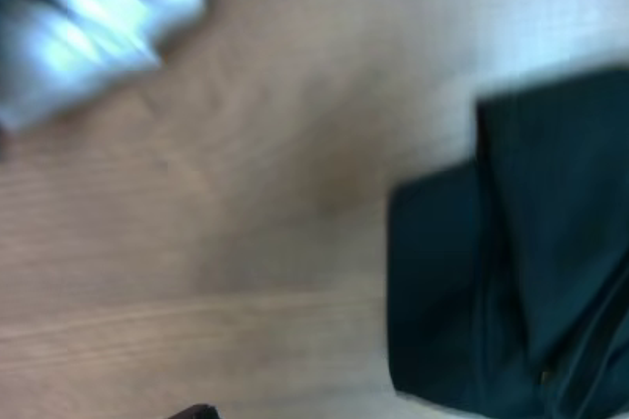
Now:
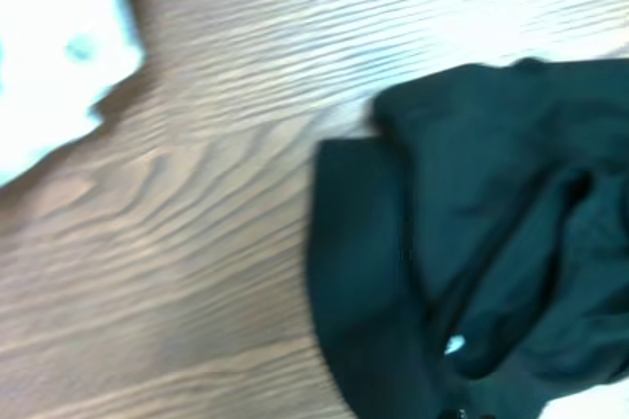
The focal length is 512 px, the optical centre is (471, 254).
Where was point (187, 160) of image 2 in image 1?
[243, 101]
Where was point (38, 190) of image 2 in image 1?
[101, 109]
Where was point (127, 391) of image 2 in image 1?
[166, 311]
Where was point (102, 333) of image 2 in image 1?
[148, 255]
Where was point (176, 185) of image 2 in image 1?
[230, 125]
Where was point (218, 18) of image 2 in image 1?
out of view
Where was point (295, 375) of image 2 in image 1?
[321, 325]
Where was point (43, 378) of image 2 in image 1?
[93, 286]
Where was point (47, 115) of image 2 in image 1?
[112, 46]
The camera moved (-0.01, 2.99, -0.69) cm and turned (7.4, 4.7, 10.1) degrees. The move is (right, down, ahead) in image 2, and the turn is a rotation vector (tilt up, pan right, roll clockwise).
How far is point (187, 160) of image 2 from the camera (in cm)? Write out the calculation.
Same point in image 1: (243, 101)
Lens distortion: small
Corrected for the turn = (243, 101) rotated by (-7.4, -4.7, -10.1) degrees = (179, 212)
Disparity in y = 212 - 160 = 52 px
Pixels from centre = 212 - 254 = -42 px
Depth = (focal length * move down - pixels from centre * move ahead) / disparity = (512 * 2.99 - (-42) * (-0.69)) / 52 = (1530.88 - 28.98) / 52 = 1501.9 / 52 = 28.9 cm
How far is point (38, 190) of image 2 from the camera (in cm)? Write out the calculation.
Same point in image 1: (101, 109)
Lens distortion: too large to triangulate
Depth: about 28.0 cm
